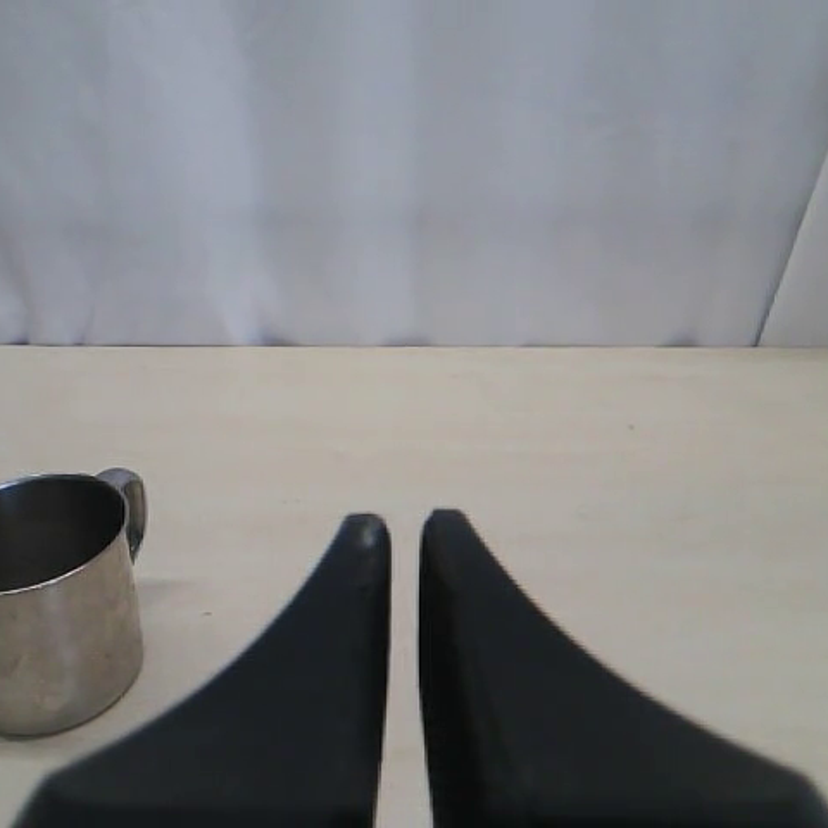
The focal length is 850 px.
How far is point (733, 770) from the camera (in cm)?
5.7
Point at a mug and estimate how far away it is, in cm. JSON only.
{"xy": [23, 564], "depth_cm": 40.2}
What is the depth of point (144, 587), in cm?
44.8
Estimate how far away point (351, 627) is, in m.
0.084
